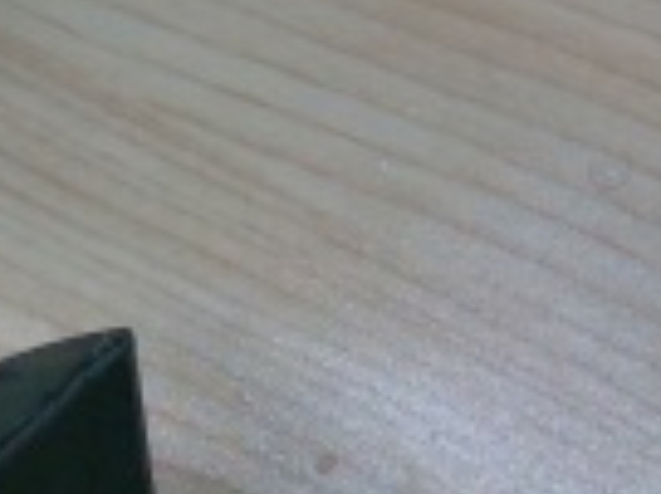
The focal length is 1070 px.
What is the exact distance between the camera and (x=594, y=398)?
100mm

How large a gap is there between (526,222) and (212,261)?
3.3cm

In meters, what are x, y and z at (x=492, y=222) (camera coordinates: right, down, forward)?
(0.017, -0.003, 0.112)

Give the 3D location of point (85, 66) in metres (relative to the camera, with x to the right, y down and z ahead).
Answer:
(-0.027, -0.021, 0.133)

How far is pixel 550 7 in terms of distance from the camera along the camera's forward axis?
0.409 feet

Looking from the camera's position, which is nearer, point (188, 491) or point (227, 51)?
point (188, 491)

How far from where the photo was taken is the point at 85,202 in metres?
0.124

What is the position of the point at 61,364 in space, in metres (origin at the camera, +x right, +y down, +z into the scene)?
(-0.019, 0.009, 0.084)

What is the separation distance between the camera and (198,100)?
128 millimetres

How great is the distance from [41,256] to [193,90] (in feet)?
0.082

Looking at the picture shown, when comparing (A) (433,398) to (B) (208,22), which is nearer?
(A) (433,398)

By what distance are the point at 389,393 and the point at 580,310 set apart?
0.068 feet

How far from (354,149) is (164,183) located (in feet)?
0.069

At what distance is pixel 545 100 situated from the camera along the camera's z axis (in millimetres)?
118

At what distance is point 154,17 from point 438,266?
0.049m

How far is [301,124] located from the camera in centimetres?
12.3

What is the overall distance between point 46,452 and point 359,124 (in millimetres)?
58

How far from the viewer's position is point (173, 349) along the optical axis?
0.370 ft

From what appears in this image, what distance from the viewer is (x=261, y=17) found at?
132mm

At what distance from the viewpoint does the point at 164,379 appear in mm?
112
